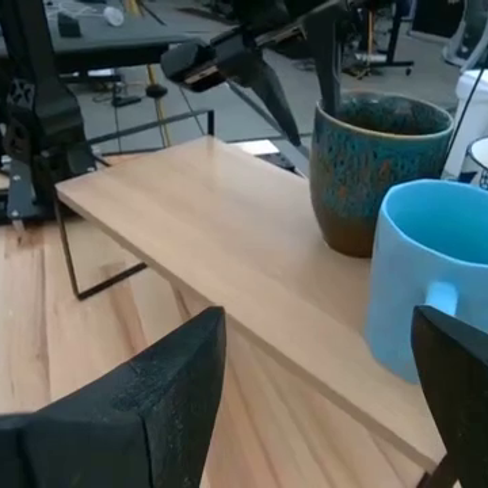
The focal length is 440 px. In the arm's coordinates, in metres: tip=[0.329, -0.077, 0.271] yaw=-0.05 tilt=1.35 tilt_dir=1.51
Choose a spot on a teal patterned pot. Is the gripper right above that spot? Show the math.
Teal patterned pot: pixel (381, 144)
Going straight down, the gripper lands: below the image
Gap right in the image: about 0.054 m
Gap up in the image: about 0.192 m
Image right, in the arm's axes = (cos(yaw), sin(yaw)) = (cos(-0.05), sin(-0.05)) = (0.999, -0.050)
Image up, in the arm's axes = (-sin(yaw), cos(yaw)) = (0.050, 0.999)
Move = gap right * image right + gap up * image up = 0.054 * (0.999, -0.050) + 0.192 * (0.050, 0.999) = (0.064, 0.189) m
Goal = tip + move = (0.329, -0.077) + (0.064, 0.189) = (0.393, 0.112) m
Length of the move = sqrt(0.064^2 + 0.189^2) = 0.200 m
Lined up (within 0.02 m)? 0.200 >= 0.02, so no
